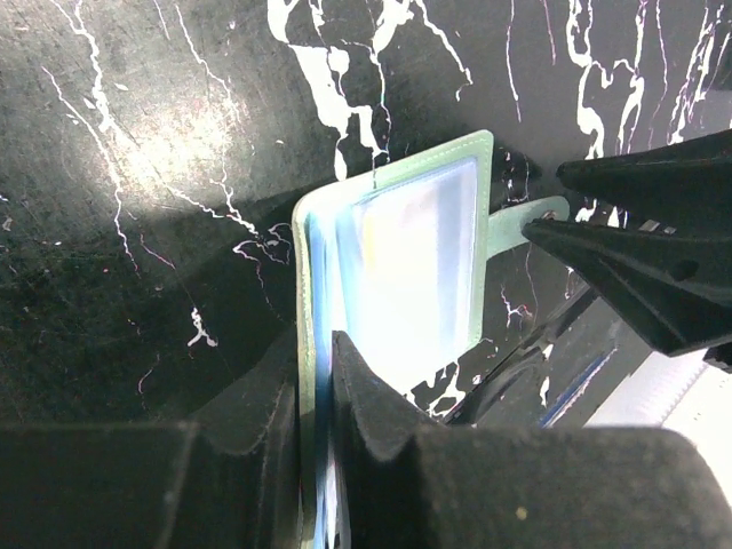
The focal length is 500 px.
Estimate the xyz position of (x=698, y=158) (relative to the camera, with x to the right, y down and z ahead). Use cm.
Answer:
(12.1, -4.2, 19.0)

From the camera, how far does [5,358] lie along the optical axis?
0.374 ft

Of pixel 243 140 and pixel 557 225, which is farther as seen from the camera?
pixel 557 225

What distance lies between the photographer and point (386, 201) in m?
0.17

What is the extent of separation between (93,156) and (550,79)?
0.633ft

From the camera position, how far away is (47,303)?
0.382 feet

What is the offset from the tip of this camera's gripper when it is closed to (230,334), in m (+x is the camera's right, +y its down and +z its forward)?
(-0.028, 0.000, 0.008)

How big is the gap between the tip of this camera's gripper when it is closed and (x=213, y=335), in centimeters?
3.3

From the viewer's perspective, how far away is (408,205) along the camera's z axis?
17.5 cm

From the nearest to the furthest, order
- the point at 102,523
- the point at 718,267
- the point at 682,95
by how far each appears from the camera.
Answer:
the point at 102,523
the point at 718,267
the point at 682,95

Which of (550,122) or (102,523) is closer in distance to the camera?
(102,523)

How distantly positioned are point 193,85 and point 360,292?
8.3 cm

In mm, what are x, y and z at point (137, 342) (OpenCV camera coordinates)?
(-65, 20, 136)

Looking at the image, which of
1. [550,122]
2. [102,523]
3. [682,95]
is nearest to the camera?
[102,523]

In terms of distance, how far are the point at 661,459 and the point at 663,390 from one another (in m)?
0.60

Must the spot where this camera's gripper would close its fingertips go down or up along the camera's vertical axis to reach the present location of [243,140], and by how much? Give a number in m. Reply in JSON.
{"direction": "up", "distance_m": 0.057}

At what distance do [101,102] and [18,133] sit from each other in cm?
1.9

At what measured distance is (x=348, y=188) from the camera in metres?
0.16

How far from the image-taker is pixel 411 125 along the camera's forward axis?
0.18 m

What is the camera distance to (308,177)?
15.7 cm

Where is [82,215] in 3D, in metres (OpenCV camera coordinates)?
(-0.070, -0.015, 0.116)

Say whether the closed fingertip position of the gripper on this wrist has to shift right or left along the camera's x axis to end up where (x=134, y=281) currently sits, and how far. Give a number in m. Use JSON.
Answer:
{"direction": "left", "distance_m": 0.048}

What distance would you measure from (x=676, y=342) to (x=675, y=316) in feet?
0.06

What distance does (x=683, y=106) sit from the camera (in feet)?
1.08

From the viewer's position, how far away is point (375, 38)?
15.6 cm

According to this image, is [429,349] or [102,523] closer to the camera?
[102,523]

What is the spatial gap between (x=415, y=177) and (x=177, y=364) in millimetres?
102
